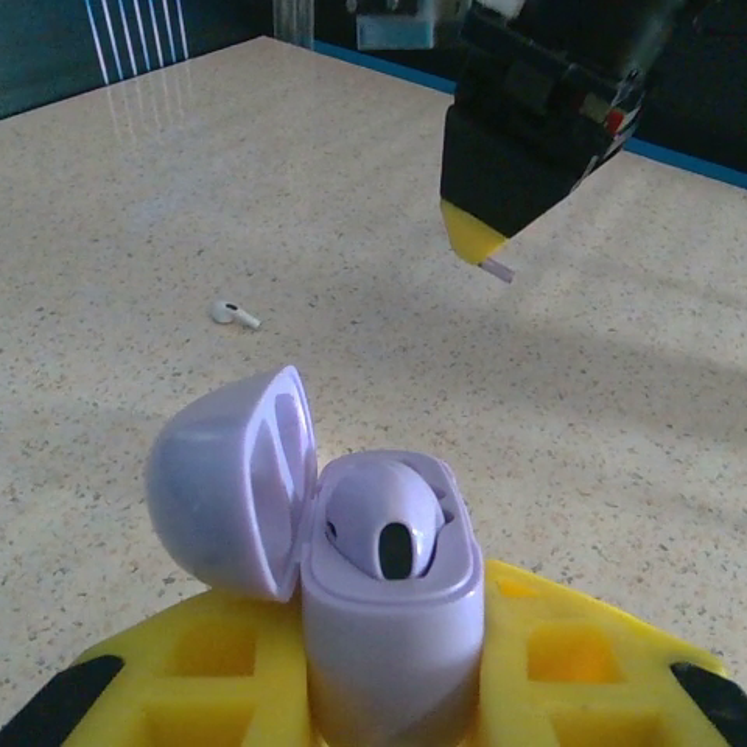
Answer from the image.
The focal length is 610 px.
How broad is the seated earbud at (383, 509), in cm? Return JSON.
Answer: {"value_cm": 1.3}
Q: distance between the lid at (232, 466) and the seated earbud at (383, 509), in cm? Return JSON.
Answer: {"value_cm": 1.6}
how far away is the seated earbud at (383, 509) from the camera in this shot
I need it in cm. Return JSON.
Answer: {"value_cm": 6.4}
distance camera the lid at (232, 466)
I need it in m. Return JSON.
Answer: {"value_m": 0.059}
